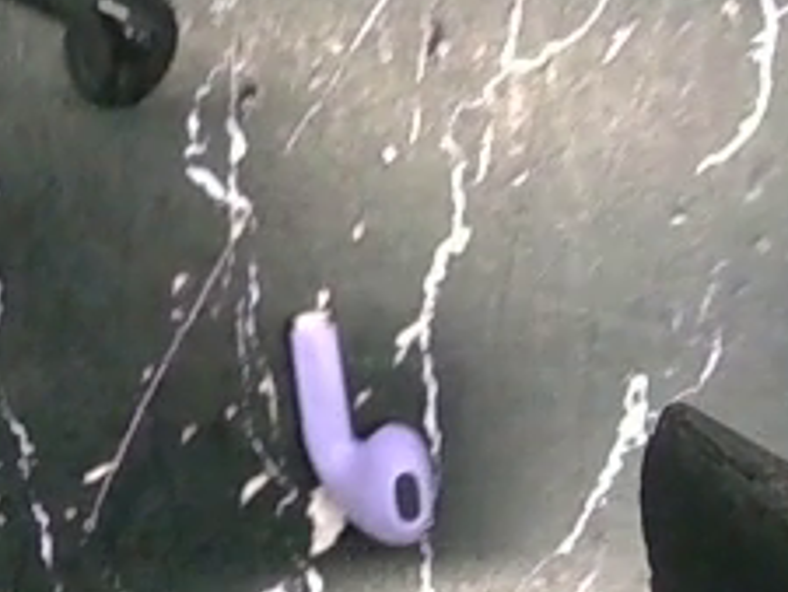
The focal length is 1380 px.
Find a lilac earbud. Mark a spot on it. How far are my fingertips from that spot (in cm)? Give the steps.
Where the fingertips would meet: at (266, 422), depth ≈ 14.9 cm
Lilac earbud: at (383, 481), depth ≈ 17.7 cm
Forward = object depth − fingertip depth = 17.7 − 14.9 = 2.8 cm
Right of the fingertips ≈ 1.5 cm
Down from the fingertips ≈ 1.1 cm
Straight-line distance = √(forward² + right² + down²) = √(2.8² + 1.5² + 1.1²) = 3.4 cm
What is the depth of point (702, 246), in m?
0.193
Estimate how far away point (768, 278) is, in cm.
19.4
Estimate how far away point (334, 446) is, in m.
0.186
